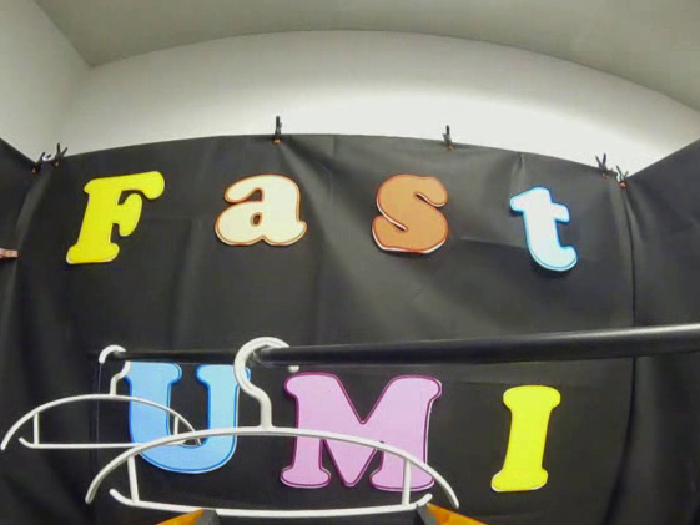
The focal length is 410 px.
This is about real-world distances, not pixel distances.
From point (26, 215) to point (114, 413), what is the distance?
77.3 cm

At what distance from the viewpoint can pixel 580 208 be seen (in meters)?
1.221

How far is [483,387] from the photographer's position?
88.4 centimetres

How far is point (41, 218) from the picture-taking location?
95.7 cm

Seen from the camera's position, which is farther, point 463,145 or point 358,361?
point 463,145

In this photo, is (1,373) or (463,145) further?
(463,145)

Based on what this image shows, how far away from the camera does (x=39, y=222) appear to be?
0.951 meters

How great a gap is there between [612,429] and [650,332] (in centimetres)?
98.9

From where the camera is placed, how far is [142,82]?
52.83 inches

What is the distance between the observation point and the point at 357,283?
39.43 inches

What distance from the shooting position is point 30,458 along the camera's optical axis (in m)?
0.650

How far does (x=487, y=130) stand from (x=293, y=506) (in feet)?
5.091

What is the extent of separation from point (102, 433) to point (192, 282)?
0.494m

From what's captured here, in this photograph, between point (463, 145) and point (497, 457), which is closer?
point (497, 457)

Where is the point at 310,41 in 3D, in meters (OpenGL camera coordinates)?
(-0.152, 1.198, -1.616)

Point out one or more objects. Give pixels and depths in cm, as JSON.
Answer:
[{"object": "rail", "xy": [534, 343], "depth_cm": 22.4}]

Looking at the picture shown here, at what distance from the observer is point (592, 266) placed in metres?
1.112

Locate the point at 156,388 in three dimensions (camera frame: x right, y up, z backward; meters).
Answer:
(-0.458, -0.325, -0.821)
